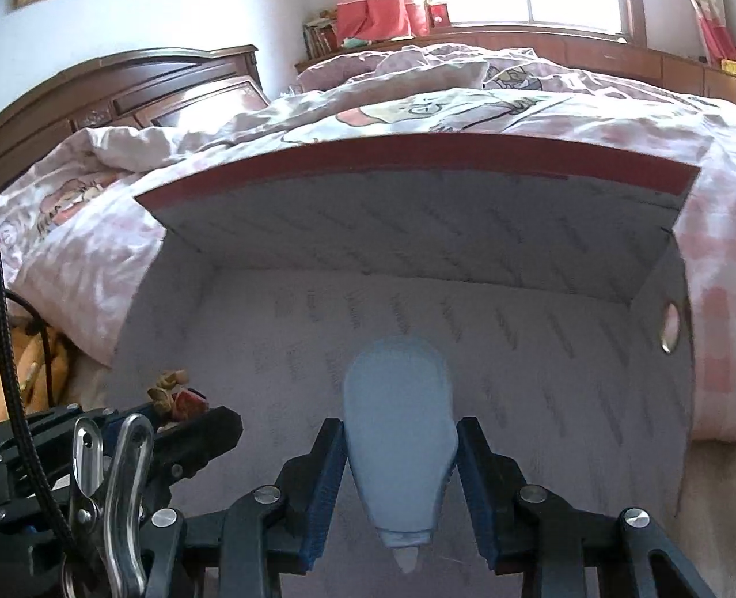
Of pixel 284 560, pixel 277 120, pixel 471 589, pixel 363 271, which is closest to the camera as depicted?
pixel 284 560

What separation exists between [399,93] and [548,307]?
366mm

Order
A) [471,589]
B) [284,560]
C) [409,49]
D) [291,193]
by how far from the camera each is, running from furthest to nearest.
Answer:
1. [409,49]
2. [291,193]
3. [471,589]
4. [284,560]

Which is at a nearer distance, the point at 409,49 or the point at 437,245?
the point at 437,245

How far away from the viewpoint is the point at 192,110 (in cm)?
124.5

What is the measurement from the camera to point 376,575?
4.60 inches

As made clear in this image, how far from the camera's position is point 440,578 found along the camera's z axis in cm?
10.7

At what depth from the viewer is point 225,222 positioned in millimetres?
188

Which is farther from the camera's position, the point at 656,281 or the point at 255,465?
the point at 255,465

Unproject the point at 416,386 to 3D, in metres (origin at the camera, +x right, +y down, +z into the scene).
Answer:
(0.016, 0.029, 0.117)

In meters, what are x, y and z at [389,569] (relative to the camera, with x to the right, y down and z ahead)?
(0.006, 0.113, 0.117)

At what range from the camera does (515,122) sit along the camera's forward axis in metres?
0.24

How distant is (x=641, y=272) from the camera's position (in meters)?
0.12

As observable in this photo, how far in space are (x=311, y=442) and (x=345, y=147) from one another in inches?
5.25

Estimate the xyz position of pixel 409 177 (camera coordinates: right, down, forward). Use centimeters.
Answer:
(1.4, -4.5, 12.4)

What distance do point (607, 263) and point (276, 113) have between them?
53.7 centimetres

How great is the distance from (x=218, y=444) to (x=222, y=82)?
1.83 m

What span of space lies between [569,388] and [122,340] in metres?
0.25

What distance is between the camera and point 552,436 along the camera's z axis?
12.6cm

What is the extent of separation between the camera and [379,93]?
0.41 meters

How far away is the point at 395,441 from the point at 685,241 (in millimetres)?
179

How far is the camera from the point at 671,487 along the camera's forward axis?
0.07 metres

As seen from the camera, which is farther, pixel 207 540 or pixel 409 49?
pixel 409 49
